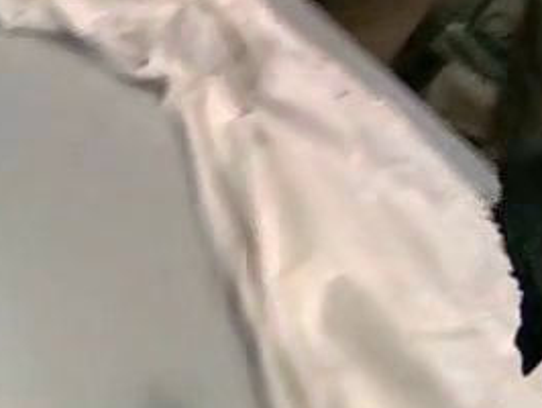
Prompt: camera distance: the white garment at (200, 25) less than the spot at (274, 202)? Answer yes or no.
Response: no

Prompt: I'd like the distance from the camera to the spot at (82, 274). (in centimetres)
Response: 29cm

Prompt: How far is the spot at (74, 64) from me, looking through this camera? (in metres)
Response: 0.42m

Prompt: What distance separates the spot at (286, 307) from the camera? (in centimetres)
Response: 31cm

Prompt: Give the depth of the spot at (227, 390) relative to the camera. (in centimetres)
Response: 28cm

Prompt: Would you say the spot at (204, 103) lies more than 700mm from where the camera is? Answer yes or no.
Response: no

